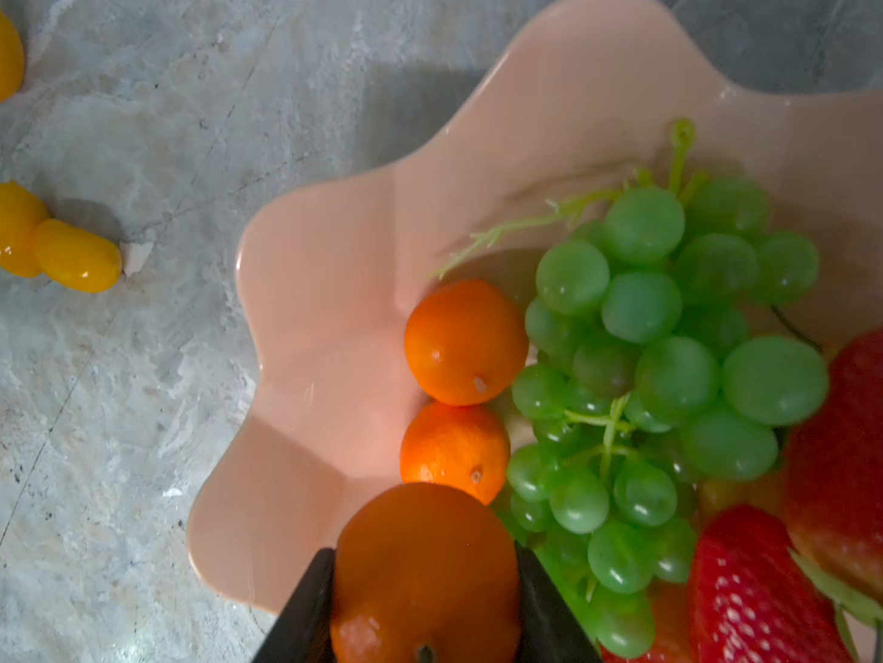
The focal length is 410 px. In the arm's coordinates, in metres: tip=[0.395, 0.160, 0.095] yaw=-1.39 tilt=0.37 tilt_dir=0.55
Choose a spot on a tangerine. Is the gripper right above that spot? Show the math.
Tangerine: at (465, 341)
Going straight down, the gripper lands at: (419, 571)
Error right in the image: about 0.008 m
Error up in the image: about 0.045 m
Image right, in the arm's axes = (cos(yaw), sin(yaw)) = (cos(-1.39), sin(-1.39)) = (0.180, -0.984)
Image up, in the arm's axes = (-sin(yaw), cos(yaw)) = (0.984, 0.180)
Move = error right * image right + error up * image up = 0.008 * (0.180, -0.984) + 0.045 * (0.984, 0.180) = (0.046, 0.000) m
Goal = tip + move = (0.395, 0.160) + (0.046, 0.000) = (0.441, 0.160) m
Length of the move = sqrt(0.046^2 + 0.000^2) = 0.046 m
Lined up (within 0.02 m)? 0.046 >= 0.02, so no
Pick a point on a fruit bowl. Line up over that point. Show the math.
Fruit bowl: at (868, 165)
Going straight down, the gripper lands at: (419, 571)
Error right in the image: about 0.108 m
Error up in the image: about 0.091 m
Image right, in the arm's axes = (cos(yaw), sin(yaw)) = (cos(-1.39), sin(-1.39)) = (0.180, -0.984)
Image up, in the arm's axes = (-sin(yaw), cos(yaw)) = (0.984, 0.180)
Move = error right * image right + error up * image up = 0.108 * (0.180, -0.984) + 0.091 * (0.984, 0.180) = (0.109, -0.090) m
Goal = tip + move = (0.395, 0.160) + (0.109, -0.090) = (0.504, 0.070) m
Length of the move = sqrt(0.109^2 + (-0.090)^2) = 0.141 m
Already lined up (within 0.02 m)? 0.141 >= 0.02, so no
